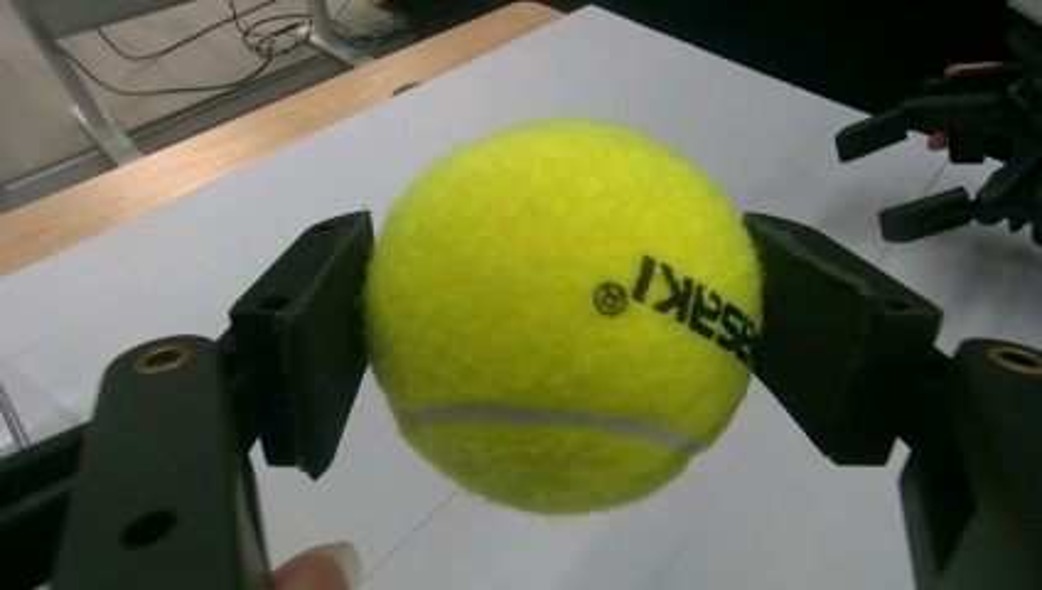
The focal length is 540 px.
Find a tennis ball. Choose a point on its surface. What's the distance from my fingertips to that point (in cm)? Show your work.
Where the fingertips would meet: pixel (544, 272), depth: about 10.8 cm
Tennis ball: pixel (561, 283), depth: about 7.8 cm
Forward = object depth - fingertip depth = 7.8 - 10.8 = -3.0 cm
Right of the fingertips: about 0.1 cm
Down from the fingertips: about 0.3 cm
Straight-line distance = sqrt(forward^2 + right^2 + down^2) = sqrt((-3.0)^2 + 0.1^2 + 0.3^2) = 3.0 cm
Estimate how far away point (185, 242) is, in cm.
35.2
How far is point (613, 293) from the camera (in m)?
0.08
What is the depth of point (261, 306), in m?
0.08
